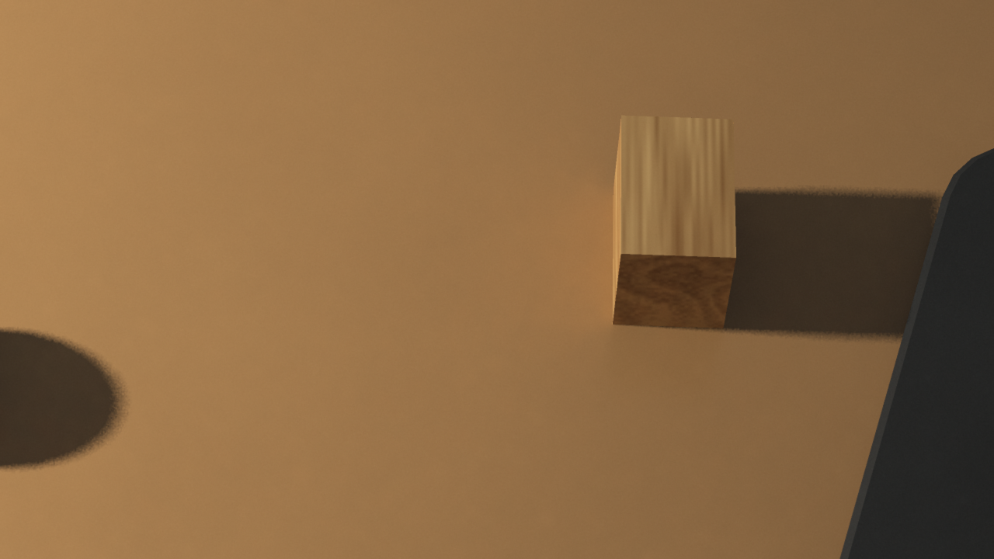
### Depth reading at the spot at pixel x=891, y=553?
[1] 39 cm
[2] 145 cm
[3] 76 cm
3

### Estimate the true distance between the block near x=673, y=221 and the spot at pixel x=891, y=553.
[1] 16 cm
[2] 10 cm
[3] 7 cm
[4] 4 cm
2

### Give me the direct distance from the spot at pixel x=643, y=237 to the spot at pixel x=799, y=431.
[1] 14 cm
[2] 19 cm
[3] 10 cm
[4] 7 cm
4

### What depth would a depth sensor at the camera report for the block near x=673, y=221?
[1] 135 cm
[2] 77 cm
2

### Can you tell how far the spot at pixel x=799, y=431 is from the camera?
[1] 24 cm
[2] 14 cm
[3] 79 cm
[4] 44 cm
3

